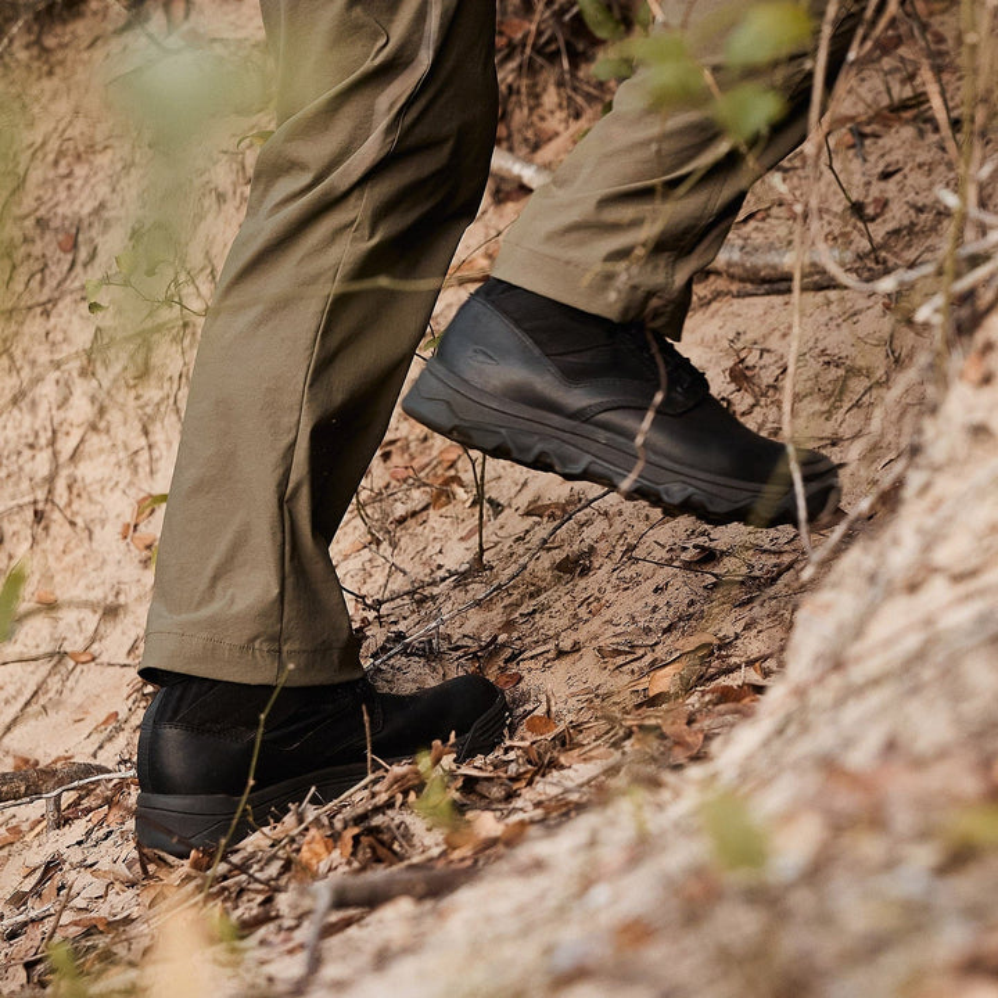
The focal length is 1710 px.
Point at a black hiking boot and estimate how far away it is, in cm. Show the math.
Position in the image: (602, 412)
Endpoints: (440, 345), (835, 503)
Size in the image = √((835 - 440)² + (503 - 345)²) = 425 px
True size ≈ 27.7 cm
Distance from the camera = focal length · true size / size in the image = 1710 · 27.7 / 425 = 111.5 cm
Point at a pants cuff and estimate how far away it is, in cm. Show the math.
Position in the image: (247, 661)
Endpoints: (144, 653), (363, 672)
Size in the image = √((363 - 144)² + (672 - 653)²) = 220 px
True size ≈ 14.5 cm
Distance from the camera = focal length · true size / size in the image = 1710 · 14.5 / 220 = 112.7 cm
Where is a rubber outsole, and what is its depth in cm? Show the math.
Position in the image: (602, 453)
Endpoints: (406, 399), (826, 512)
Size in the image = √((826 - 406)² + (512 - 399)²) = 435 px
True size ≈ 28.3 cm
Distance from the camera = focal length · true size / size in the image = 1710 · 28.3 / 435 = 111.2 cm
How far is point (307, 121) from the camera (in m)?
1.105
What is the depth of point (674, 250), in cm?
108.6
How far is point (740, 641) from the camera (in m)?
1.211
